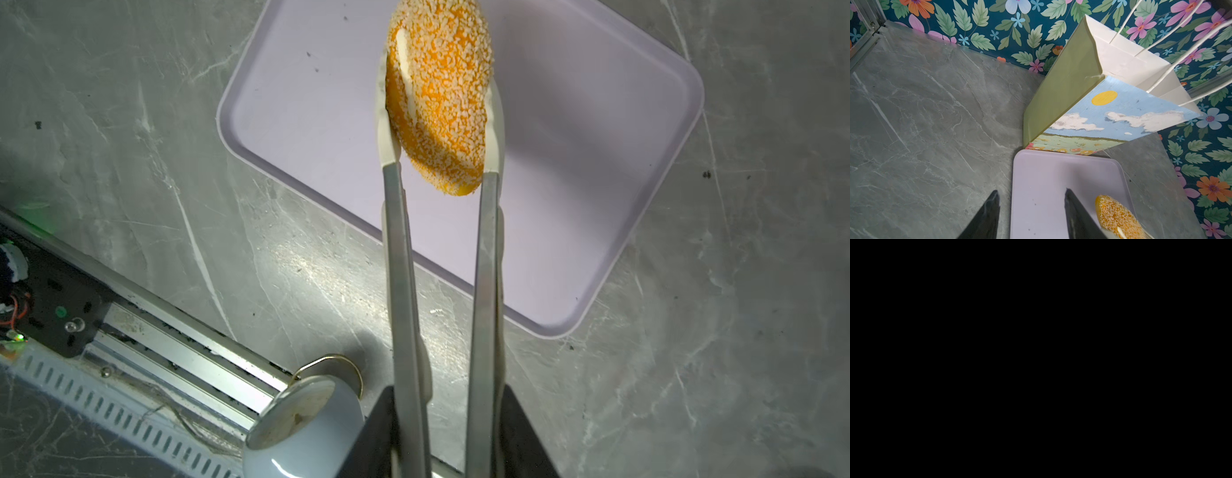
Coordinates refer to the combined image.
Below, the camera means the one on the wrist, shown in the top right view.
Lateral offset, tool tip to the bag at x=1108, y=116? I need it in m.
I need to move sideways to line up with the bag at x=1108, y=116, and the move is 0.119 metres to the right.
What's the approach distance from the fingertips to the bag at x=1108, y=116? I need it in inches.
Along where the gripper points, the separation between its tips and the bag at x=1108, y=116 is 5.0 inches.
